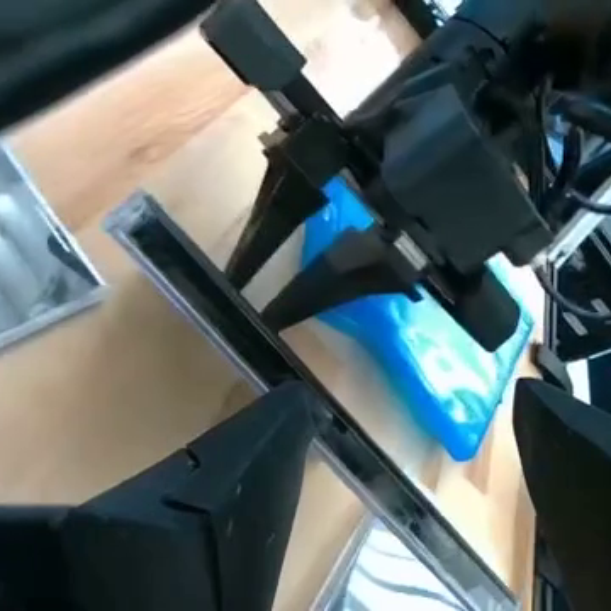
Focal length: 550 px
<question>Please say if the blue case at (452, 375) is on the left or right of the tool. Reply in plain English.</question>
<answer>The answer is right.</answer>
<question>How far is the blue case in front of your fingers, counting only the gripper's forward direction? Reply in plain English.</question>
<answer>17.6 cm from the fingertips.</answer>
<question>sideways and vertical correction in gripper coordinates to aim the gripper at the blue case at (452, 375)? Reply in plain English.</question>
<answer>Move the gripper 3.8 cm to the right and 8.1 cm down.</answer>
